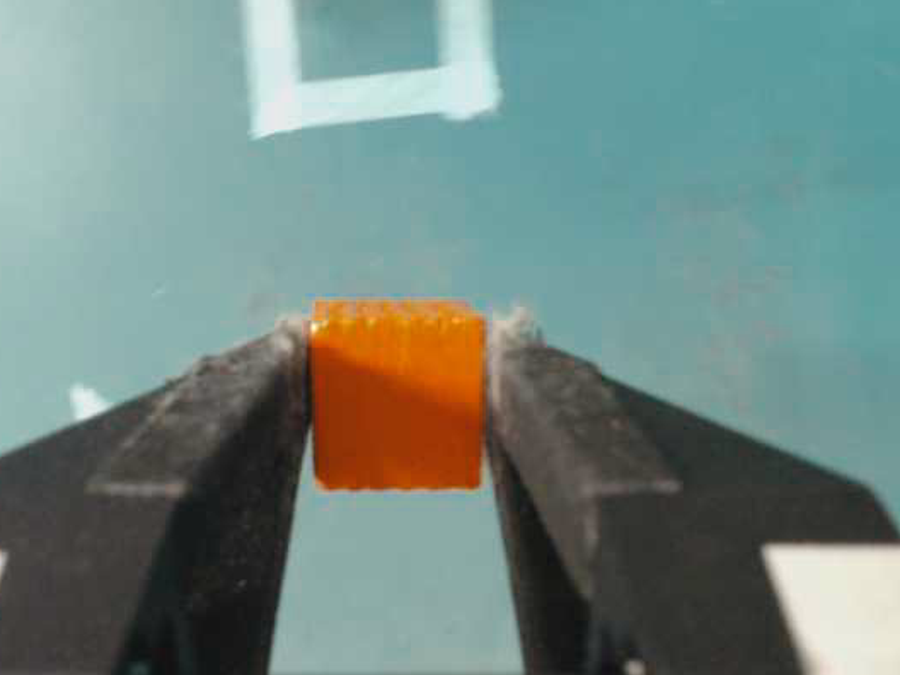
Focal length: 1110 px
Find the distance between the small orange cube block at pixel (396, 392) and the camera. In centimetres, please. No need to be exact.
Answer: 14
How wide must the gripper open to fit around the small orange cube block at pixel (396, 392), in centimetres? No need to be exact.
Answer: 2
